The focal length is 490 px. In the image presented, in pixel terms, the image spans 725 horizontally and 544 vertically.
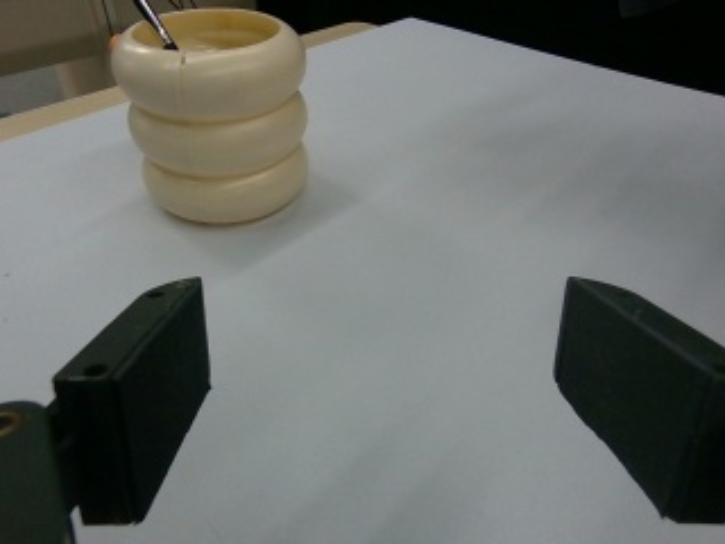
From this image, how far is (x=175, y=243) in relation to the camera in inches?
10.93

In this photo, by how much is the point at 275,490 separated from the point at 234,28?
0.26 metres

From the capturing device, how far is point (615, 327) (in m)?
0.09

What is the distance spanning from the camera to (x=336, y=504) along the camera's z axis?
0.570 ft

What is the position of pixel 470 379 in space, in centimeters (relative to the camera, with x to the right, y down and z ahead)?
(4.7, 4.7, 21.8)

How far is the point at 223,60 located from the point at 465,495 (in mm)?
216

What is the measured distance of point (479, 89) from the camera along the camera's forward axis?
47.4 cm

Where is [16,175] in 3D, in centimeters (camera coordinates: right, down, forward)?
(-23.7, -6.6, 32.6)

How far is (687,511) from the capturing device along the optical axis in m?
0.07

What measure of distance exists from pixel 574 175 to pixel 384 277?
18.3 cm

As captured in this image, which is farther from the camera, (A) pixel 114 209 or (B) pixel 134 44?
(A) pixel 114 209

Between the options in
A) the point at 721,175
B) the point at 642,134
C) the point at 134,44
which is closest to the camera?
the point at 134,44

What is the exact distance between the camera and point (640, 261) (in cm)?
28.7

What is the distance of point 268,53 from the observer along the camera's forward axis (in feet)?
0.80

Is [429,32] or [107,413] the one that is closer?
[107,413]

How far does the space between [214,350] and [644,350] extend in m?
0.18

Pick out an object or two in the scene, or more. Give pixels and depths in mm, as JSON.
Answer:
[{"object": "holder", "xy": [209, 109], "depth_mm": 239}]

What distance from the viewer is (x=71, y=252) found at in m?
0.27
